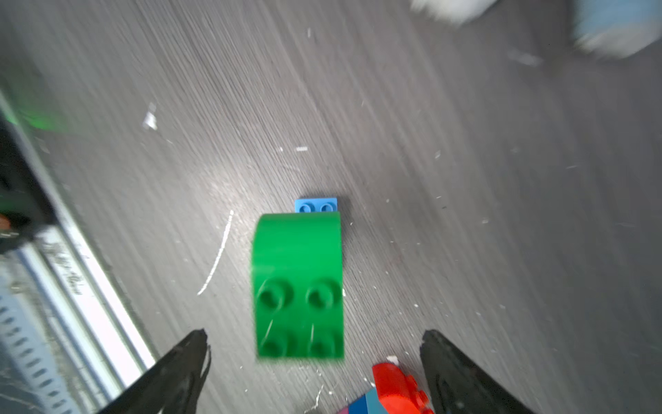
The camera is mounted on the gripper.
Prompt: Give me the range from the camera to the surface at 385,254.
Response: 187 mm

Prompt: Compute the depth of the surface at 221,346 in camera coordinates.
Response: 208 mm

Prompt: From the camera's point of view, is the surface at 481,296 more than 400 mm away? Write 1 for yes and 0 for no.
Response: 0

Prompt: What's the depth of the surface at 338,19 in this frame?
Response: 170 mm

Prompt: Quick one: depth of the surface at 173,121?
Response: 189 mm

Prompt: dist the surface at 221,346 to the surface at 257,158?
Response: 159 mm

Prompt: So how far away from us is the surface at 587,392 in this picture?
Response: 186 mm

